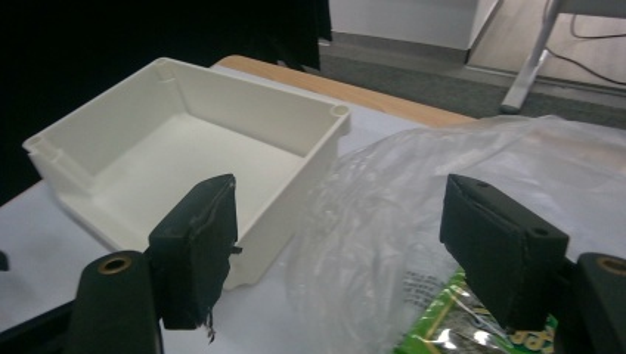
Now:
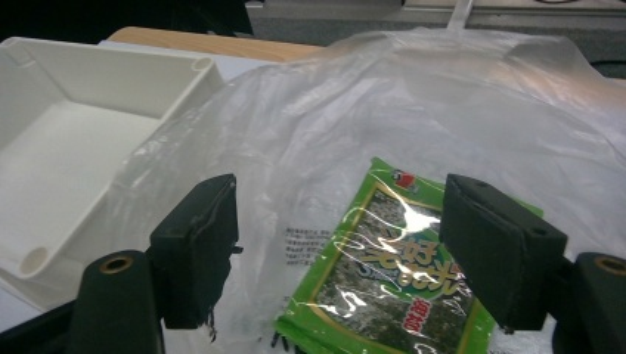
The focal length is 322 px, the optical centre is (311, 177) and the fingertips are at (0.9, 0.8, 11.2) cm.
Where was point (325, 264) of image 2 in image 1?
[440, 309]
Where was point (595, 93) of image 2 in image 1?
out of view
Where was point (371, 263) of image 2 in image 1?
[482, 315]
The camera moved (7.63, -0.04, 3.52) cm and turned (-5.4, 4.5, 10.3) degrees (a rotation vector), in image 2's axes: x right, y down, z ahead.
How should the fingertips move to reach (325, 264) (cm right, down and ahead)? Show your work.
In image 1: (440, 309)
Lens distortion: small
Without the rotation = (440, 309) rotated by (5.4, -4.5, -10.3) degrees = (426, 250)
Disparity in x = 426 - 325 = 101 px
Pixels from centre = 426 - 311 = 115 px
Depth = (focal length · move right - pixels from centre · move ahead) / disparity = (322 · 7.63 - 115 · 3.52) / 101 = (2456.86 - 404.8) / 101 = 2052.06 / 101 = 20.3 cm
Right of the camera = (x - centre x) · depth / focal length = (325 - 311) · 20.3 / 322 = 0.9 cm
Down from the camera = (y - centre y) · depth / focal length = (264 - 177) · 20.3 / 322 = 5.5 cm
Offset = (right, down, depth) - fingertips = (0.9, 5.5, 20.3) - (0.9, 0.8, 11.2) = (0.0, 4.7, 9.1) cm
Between the fingers? no
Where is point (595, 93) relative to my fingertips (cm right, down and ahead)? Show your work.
In image 1: out of view, so can't triangulate
Depth ≈ 18.5 cm
Right of the camera ≈ 16.5 cm
Down from the camera ≈ -4.9 cm
Offset = (right, down, depth) - fingertips = (16.5, -4.9, 18.5) - (0.9, 0.8, 11.2) = (15.6, -5.7, 7.3) cm
Between the fingers? no
